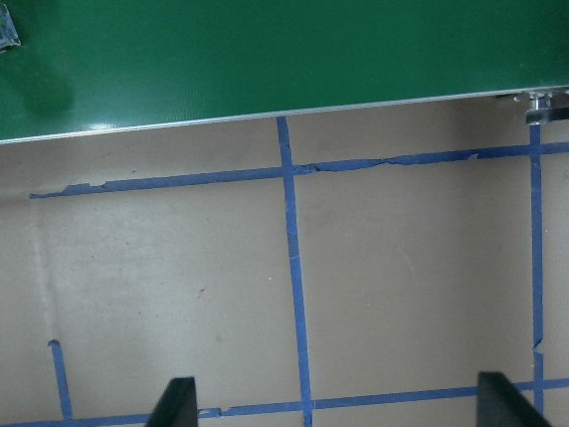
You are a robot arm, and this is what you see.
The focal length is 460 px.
Input: Give me the depth of the spot at pixel (191, 72). [inches] Tell me briefly.
Output: I'd say 14 inches.
Input: Find the real distance, not the image one, between the spot at pixel (516, 408) and the spot at pixel (277, 324). [inches] Tell me briefly.
Output: They're about 14 inches apart.
Input: How far is the spot at pixel (393, 248) from the spot at pixel (296, 14) in inches? Tell me briefly.
Output: roughly 9 inches
Input: Where along the depth axis is the spot at pixel (106, 23), counting from the camera in inches? Tell me briefly.
Output: Depth: 14 inches.
